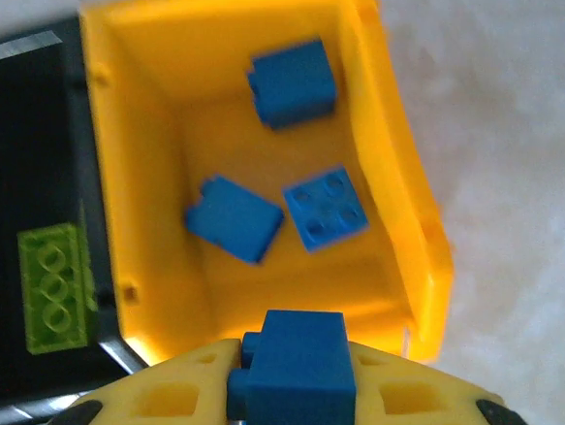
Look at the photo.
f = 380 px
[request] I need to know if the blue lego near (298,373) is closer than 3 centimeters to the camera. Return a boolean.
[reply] false
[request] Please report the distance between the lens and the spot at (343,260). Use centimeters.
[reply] Roughly 21.1 centimeters.
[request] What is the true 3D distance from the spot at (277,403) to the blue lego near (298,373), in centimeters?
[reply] 0.6 centimeters or so.
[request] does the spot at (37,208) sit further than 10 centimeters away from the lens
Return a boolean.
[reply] true
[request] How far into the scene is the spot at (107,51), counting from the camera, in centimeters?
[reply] It's 15.8 centimeters away.
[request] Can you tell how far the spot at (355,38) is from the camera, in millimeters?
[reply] That's 158 millimeters.
